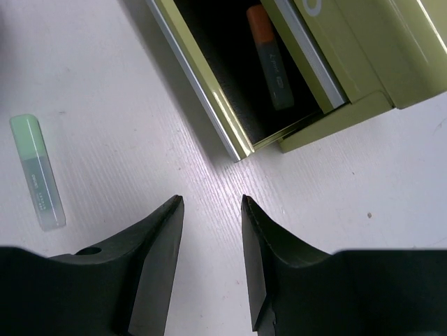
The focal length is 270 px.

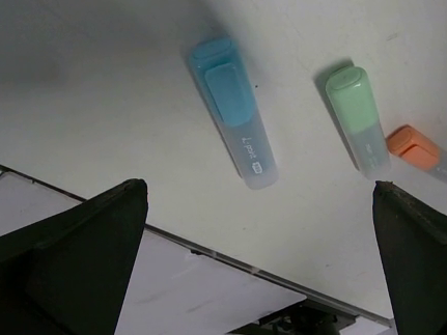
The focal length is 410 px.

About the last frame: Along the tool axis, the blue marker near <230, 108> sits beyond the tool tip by 2.4 inches.
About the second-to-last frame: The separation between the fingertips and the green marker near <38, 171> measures 8.5 inches.
